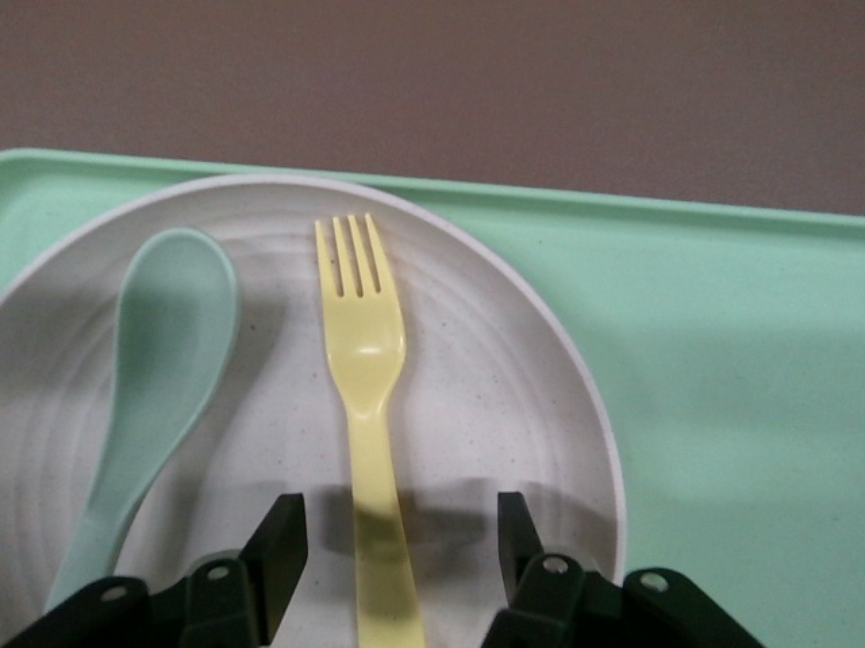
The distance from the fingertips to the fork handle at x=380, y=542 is 11 millimetres.
